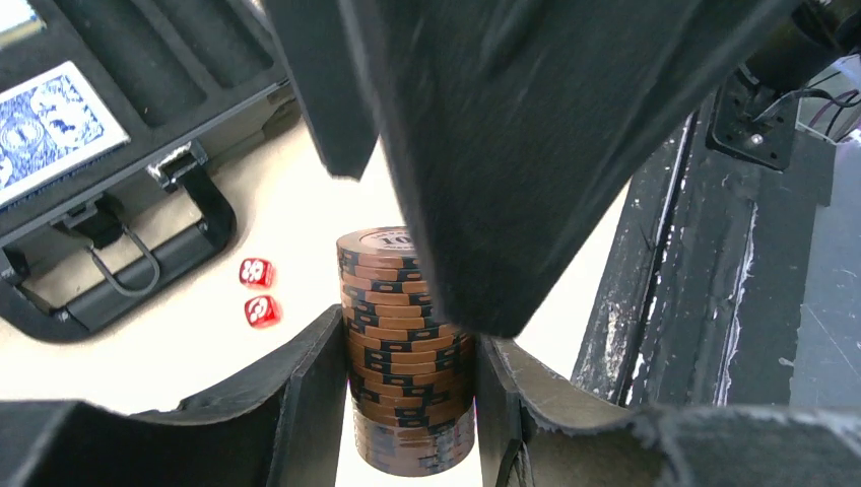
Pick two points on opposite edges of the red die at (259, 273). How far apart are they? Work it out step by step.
True span ≈ 2.1 cm
Edge pixels: (240, 273), (273, 273)
Span in the image = 273 - 240 = 33 px
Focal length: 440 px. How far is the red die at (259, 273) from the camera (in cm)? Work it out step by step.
Distance = focal length × true span / span in the image = 440 × 2.1 / 33 = 28.0 cm
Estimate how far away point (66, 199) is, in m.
0.254
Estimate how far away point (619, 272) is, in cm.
33.7
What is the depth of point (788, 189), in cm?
36.8
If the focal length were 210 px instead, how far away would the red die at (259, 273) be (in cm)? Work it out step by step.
Distance = focal length × true span / span in the image = 210 × 2.1 / 33 = 13.4 cm
